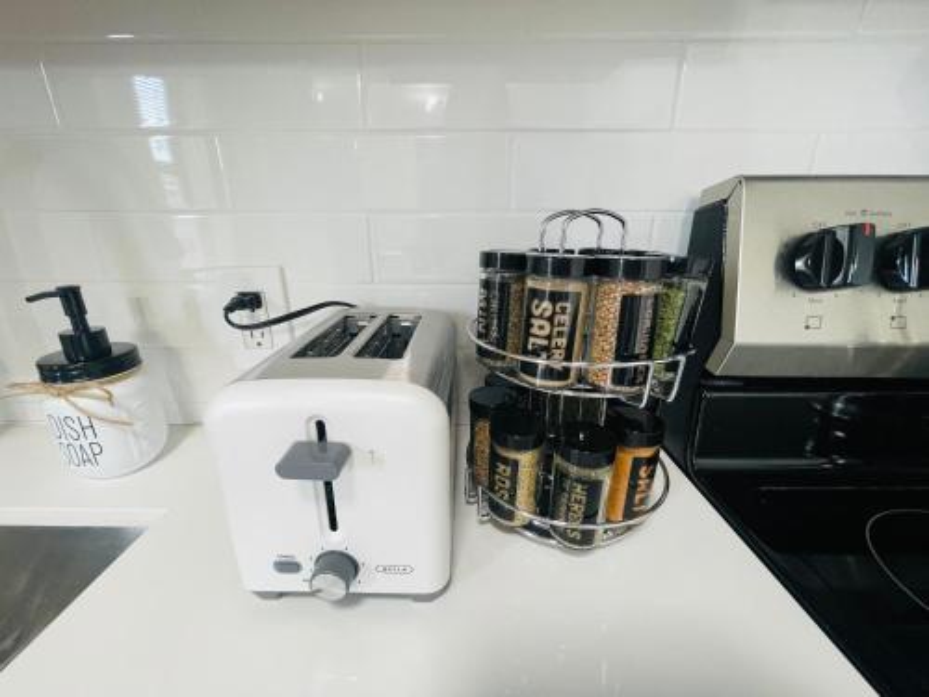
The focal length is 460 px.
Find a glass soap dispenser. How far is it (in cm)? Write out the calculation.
Location: (97, 396)
Edge pixels: (54, 290), (127, 473)
Size in pixels = sqrt((127 - 54)^2 + (473 - 290)^2) = 197 px
Physical size: about 19.5 cm
Distance = focal length * physical size / size in pixels = 460 * 19.5 / 197 = 45.5 cm
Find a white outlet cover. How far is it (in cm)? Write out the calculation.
Location: (223, 290)
Edge pixels: (223, 266), (264, 357)
Size in pixels = sqrt((264 - 223)^2 + (357 - 266)^2) = 100 px
Physical size: about 11.6 cm
Distance = focal length * physical size / size in pixels = 460 * 11.6 / 100 = 53.4 cm
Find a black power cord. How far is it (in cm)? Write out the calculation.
Location: (259, 302)
Edge pixels: (223, 311), (353, 305)
Size in pixels = sqrt((353 - 223)^2 + (311 - 305)^2) = 130 px
Physical size: about 15.0 cm
Distance = focal length * physical size / size in pixels = 460 * 15.0 / 130 = 53.1 cm
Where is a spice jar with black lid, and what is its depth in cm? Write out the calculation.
Location: (625, 318)
Edge pixels: (614, 391), (632, 255)
Size in pixels = sqrt((632 - 614)^2 + (391 - 255)^2) = 137 px
Physical size: about 10.0 cm
Distance = focal length * physical size / size in pixels = 460 * 10.0 / 137 = 33.6 cm
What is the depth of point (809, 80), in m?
0.478
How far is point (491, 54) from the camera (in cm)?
47.3
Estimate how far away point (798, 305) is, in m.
0.404
